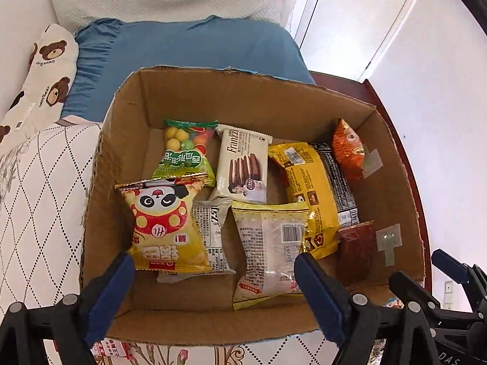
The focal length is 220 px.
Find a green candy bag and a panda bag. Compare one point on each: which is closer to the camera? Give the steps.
Green candy bag: pixel (187, 140), depth ≈ 25.3 cm
Panda bag: pixel (167, 240), depth ≈ 17.4 cm
Compare the depths: 17.4 < 25.3
Answer: panda bag
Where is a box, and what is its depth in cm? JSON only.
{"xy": [193, 311], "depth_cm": 20.5}
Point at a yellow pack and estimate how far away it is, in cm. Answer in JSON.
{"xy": [303, 169], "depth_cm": 25.0}
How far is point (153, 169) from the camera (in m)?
0.27
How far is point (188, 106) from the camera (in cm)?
25.0
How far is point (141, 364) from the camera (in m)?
0.20
